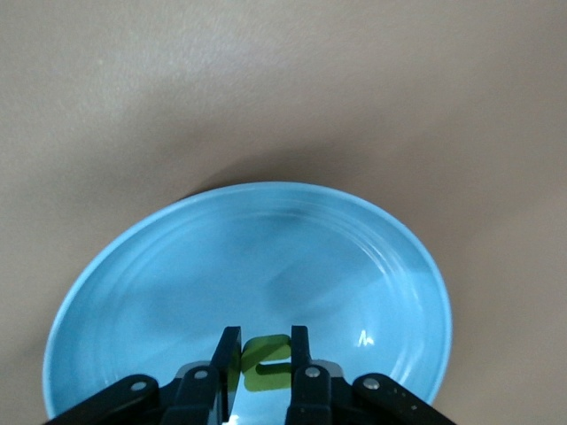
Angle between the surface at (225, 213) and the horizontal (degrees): 24°
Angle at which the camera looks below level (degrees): 71°
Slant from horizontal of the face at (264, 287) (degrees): 1°
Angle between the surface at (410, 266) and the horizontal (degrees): 31°
